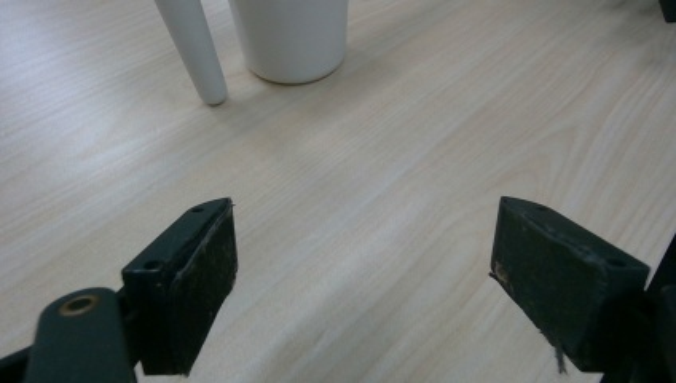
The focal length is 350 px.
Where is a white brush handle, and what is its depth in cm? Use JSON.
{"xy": [192, 48], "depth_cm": 18.0}
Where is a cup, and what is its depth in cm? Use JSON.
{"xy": [290, 35], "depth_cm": 20.2}
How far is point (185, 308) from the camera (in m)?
0.070
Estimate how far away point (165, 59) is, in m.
0.248
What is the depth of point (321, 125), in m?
0.205
